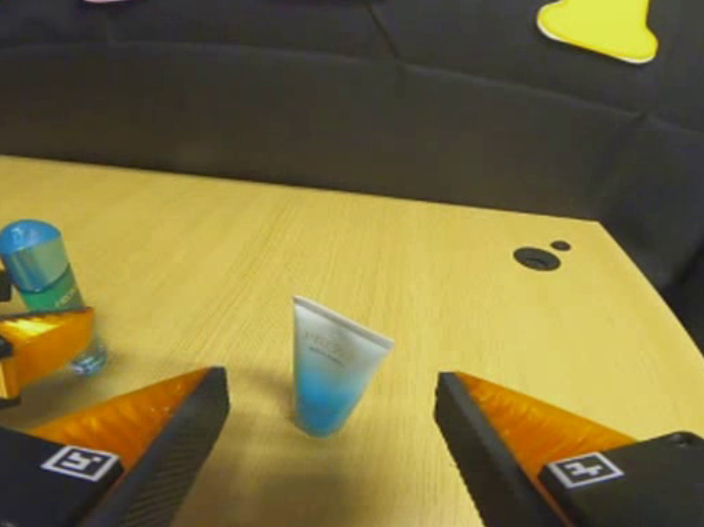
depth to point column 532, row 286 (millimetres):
428
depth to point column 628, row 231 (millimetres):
623
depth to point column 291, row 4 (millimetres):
437
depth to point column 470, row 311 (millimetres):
376
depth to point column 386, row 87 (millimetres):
511
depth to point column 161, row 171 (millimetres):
593
